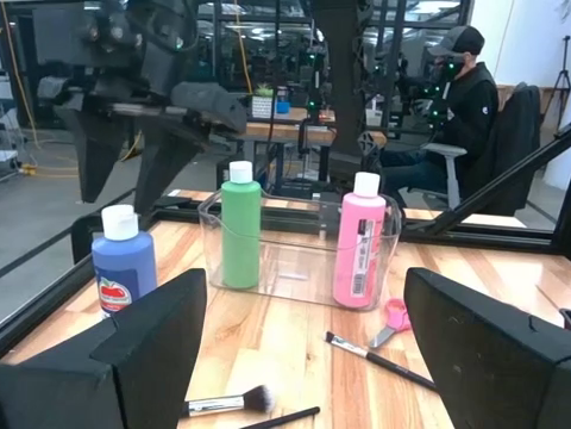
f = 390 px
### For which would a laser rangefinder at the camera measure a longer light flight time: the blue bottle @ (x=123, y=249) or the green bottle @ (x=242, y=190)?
The green bottle.

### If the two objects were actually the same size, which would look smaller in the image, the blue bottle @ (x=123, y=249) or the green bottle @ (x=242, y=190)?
The green bottle.

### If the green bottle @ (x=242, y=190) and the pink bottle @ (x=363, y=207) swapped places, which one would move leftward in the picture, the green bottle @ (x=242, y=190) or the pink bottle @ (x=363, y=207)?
The pink bottle.

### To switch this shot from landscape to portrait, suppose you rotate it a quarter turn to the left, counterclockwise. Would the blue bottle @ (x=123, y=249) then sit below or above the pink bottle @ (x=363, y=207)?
Below.

